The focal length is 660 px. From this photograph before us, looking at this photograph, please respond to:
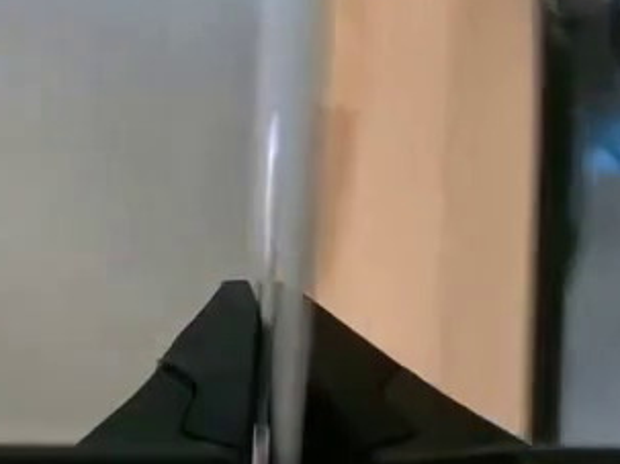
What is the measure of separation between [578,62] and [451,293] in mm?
142

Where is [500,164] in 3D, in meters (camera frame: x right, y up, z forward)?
(0.104, 0.038, 0.385)

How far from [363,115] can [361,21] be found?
50 millimetres

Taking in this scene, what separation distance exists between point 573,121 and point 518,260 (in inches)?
3.23

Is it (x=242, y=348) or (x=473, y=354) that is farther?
(x=473, y=354)

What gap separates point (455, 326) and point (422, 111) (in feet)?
0.40

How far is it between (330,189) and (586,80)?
0.15 m

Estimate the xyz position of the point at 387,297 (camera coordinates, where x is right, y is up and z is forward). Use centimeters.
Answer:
(4.2, -3.6, 38.4)

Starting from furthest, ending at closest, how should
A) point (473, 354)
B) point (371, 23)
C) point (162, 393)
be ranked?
point (473, 354) > point (371, 23) > point (162, 393)

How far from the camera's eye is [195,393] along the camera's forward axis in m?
0.07

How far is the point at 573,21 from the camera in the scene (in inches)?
14.31

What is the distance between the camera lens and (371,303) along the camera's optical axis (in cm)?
38.3

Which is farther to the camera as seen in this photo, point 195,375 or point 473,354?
point 473,354

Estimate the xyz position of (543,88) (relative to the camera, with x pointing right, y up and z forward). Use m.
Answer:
(0.126, 0.079, 0.382)

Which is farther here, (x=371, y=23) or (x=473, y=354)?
(x=473, y=354)

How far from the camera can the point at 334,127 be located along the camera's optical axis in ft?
1.20

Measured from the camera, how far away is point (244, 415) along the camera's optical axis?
66mm

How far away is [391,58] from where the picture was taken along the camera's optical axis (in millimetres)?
365

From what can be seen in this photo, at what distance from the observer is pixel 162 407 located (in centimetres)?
6.5

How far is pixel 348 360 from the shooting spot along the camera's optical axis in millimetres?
79

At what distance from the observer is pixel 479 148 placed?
38.2cm

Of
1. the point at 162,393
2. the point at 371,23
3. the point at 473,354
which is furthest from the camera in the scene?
the point at 473,354

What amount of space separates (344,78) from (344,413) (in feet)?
1.02
